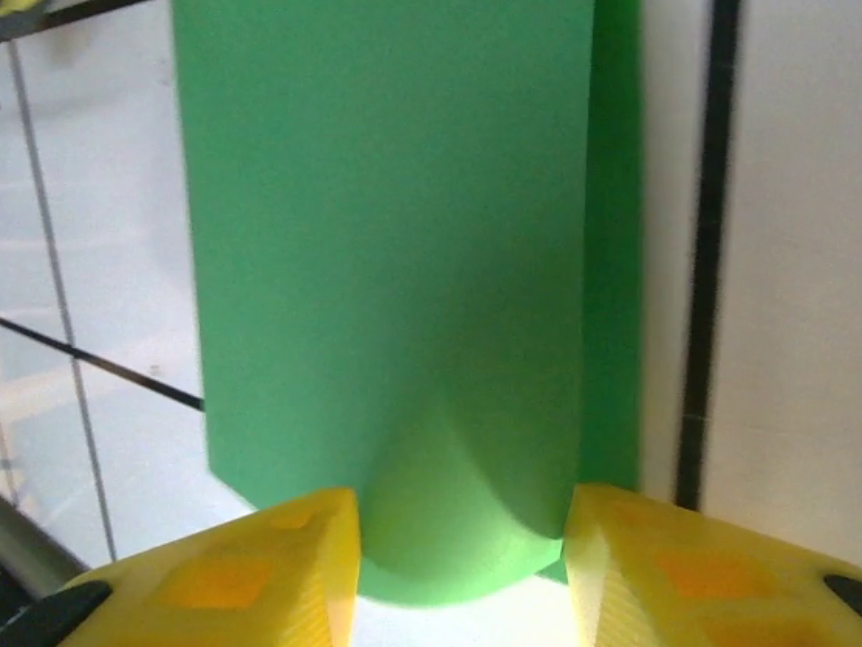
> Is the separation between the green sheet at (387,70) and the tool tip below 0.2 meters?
Yes
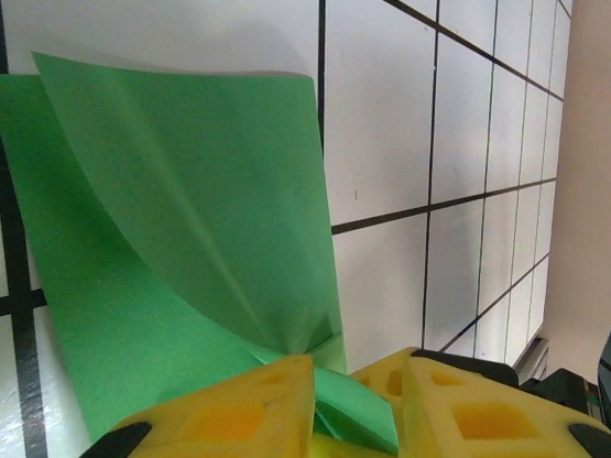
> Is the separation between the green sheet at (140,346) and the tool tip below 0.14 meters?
Yes
